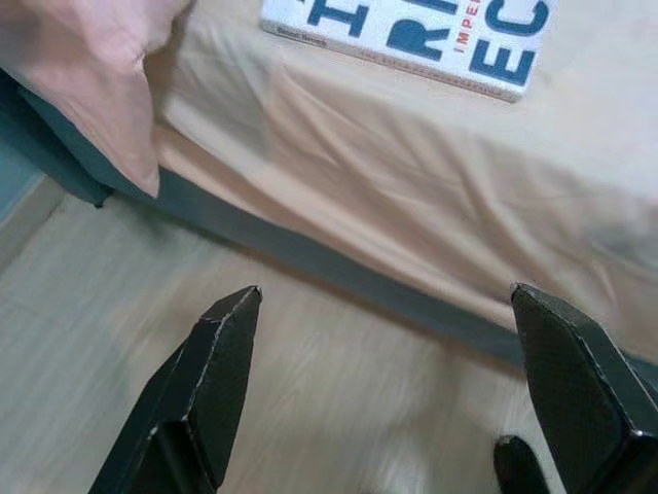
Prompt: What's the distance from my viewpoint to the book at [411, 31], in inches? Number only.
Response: 11.7

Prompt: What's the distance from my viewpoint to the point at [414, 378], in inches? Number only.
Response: 26.9

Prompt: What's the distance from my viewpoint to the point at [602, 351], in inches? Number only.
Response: 3.0

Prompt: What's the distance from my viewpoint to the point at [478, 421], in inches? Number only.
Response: 26.1

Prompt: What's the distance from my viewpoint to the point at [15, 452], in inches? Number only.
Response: 24.3

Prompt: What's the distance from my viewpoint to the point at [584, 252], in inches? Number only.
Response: 12.1

